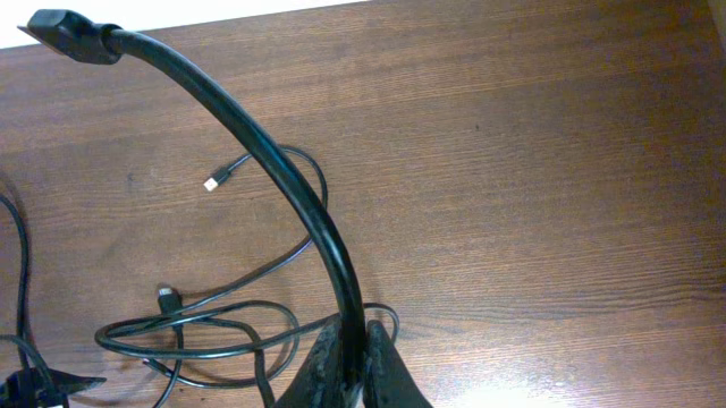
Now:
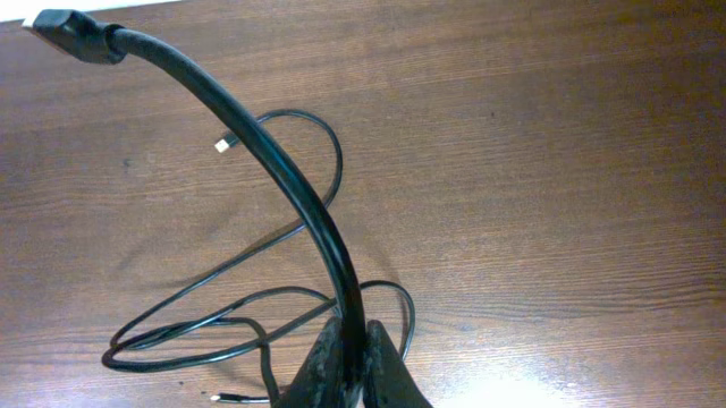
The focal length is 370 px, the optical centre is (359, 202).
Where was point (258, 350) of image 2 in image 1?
[252, 355]
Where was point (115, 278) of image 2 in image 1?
[117, 288]
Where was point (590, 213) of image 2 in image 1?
[572, 219]
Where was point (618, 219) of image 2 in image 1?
[599, 224]
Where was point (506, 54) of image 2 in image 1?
[488, 72]
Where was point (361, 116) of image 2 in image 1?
[353, 130]
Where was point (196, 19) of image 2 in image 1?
[198, 43]
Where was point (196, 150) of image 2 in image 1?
[197, 164]
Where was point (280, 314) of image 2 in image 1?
[278, 320]
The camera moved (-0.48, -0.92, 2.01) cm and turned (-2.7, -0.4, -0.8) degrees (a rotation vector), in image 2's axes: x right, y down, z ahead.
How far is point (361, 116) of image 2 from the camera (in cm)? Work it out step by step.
Match in image 1: (353, 130)
Lens distortion: small
With the camera's turn undone = (353, 130) rotated by (2.7, 0.4, 0.8) degrees = (357, 112)
Disparity in x = 357 - 361 = -4 px, too small to triangulate
Depth ~ 41.9 cm
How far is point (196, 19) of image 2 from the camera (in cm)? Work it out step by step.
Match in image 1: (198, 43)
Lens distortion: small
With the camera's turn undone = (198, 43) rotated by (2.7, 0.4, 0.8) degrees = (200, 20)
Disparity in x = 200 - 196 = 4 px, too small to triangulate
Depth ~ 44.8 cm
